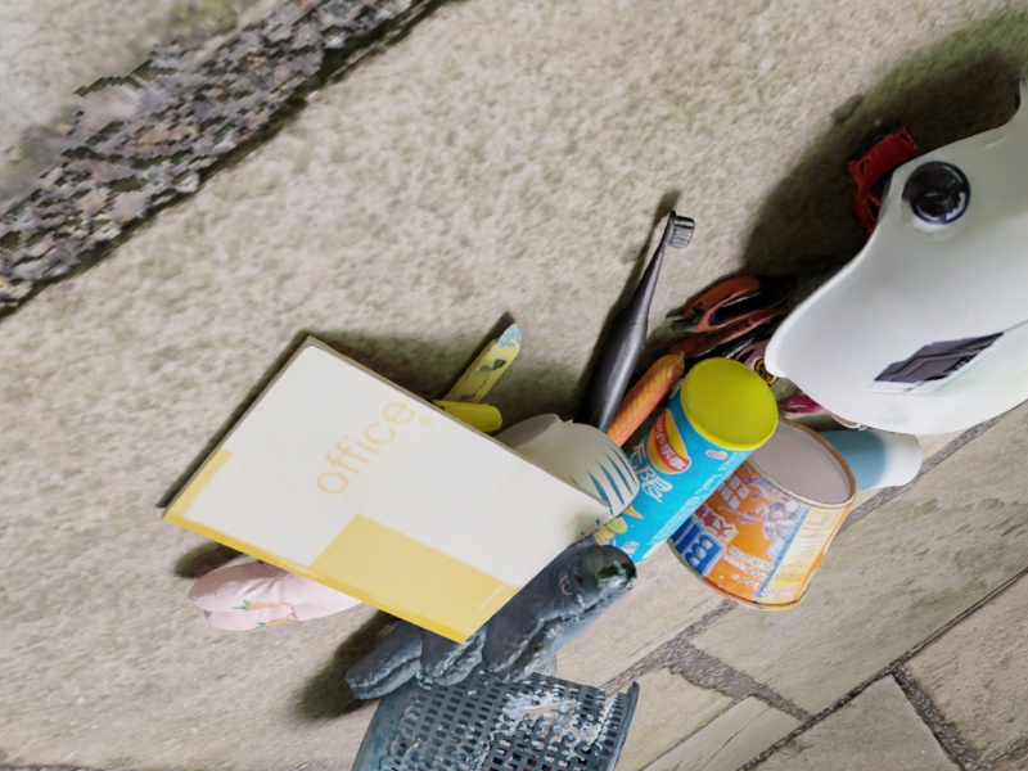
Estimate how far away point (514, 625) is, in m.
0.808
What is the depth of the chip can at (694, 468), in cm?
88.1
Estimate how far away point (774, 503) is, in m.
0.956
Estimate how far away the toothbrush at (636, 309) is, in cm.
75.5
